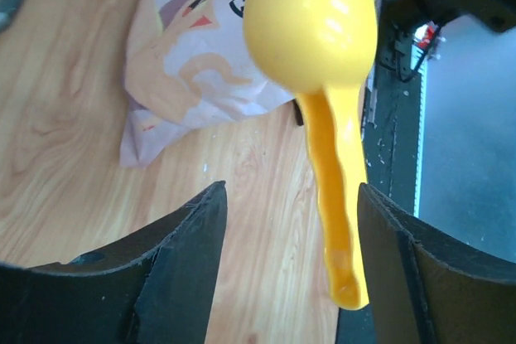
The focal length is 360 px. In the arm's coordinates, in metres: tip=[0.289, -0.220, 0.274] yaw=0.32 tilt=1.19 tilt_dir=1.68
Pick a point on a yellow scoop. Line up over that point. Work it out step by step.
Yellow scoop: pixel (309, 4)
Spot straight below the gripper: (175, 217)
Offset right in the image ≈ -0.010 m (as if seen from straight overhead; perspective puts the point's pixel right of the landing spot)
Offset up in the image ≈ 0.066 m
Image right, in the arm's axes = (cos(yaw), sin(yaw)) = (cos(0.32), sin(0.32)) = (0.949, 0.315)
Image up, in the arm's axes = (-sin(yaw), cos(yaw)) = (-0.315, 0.949)
Move = offset right × image right + offset up × image up = -0.010 × (0.949, 0.315) + 0.066 × (-0.315, 0.949) = (-0.030, 0.059) m
Target = tip + move = (0.289, -0.220) + (-0.030, 0.059) = (0.259, -0.161) m
Length of the move = √((-0.030)² + 0.059²) = 0.066 m
Already lined up (within 0.02 m)? 0.066 ≥ 0.02, so no
